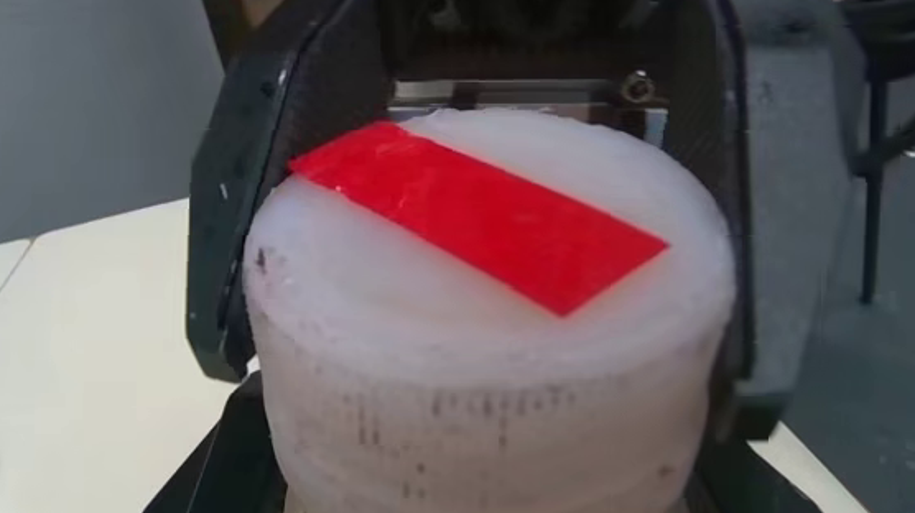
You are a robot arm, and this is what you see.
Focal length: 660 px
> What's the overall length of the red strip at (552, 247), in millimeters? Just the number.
30
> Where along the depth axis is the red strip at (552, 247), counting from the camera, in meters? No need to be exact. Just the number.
0.06
